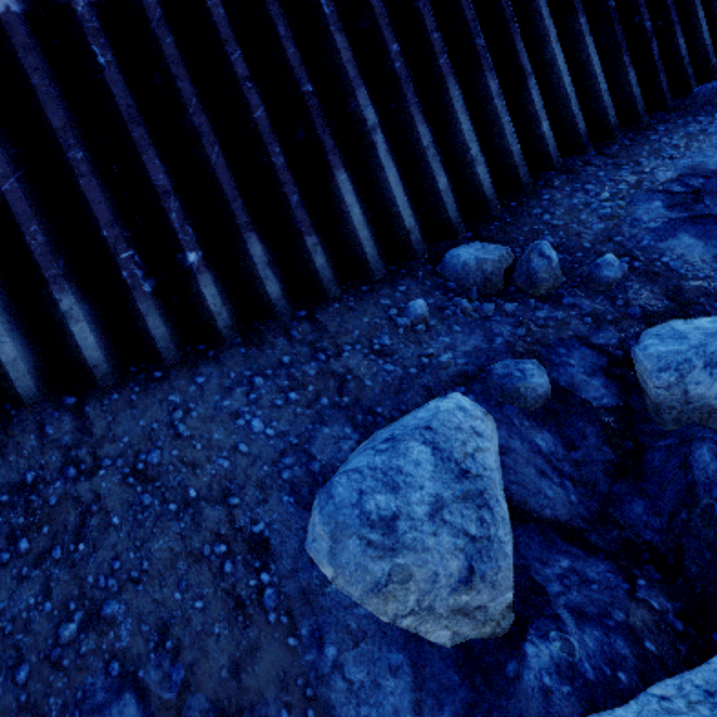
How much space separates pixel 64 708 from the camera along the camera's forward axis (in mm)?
2940

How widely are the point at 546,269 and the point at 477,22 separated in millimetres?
2905

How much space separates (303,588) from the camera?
10.6 ft

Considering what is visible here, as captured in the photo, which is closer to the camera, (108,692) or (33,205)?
(108,692)

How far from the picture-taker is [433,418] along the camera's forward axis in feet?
9.99

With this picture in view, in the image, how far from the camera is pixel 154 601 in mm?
3236

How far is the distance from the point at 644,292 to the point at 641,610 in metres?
2.50

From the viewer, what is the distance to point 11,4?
163 inches

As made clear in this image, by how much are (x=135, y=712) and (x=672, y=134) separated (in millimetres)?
7139

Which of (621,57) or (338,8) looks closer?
(338,8)

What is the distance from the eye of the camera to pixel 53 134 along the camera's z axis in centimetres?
425

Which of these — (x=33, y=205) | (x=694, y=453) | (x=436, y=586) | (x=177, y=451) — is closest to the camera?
(x=436, y=586)

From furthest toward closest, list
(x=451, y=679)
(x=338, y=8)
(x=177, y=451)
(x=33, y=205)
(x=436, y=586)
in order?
(x=338, y=8) > (x=33, y=205) > (x=177, y=451) > (x=451, y=679) > (x=436, y=586)

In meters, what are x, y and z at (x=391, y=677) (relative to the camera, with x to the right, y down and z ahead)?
(0.16, 1.59, 2.89)

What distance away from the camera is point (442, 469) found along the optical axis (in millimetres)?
2801

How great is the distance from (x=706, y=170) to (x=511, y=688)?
5.13 m

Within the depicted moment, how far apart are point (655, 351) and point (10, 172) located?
4.45 m

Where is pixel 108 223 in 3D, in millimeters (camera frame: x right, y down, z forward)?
(-1885, -1012, 4390)

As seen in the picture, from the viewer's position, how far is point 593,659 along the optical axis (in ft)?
8.91

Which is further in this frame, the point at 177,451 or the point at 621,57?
the point at 621,57

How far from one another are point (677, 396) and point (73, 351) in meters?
4.08

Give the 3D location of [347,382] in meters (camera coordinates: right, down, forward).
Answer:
(-0.08, 0.18, 4.34)

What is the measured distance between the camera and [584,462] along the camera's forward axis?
370 cm
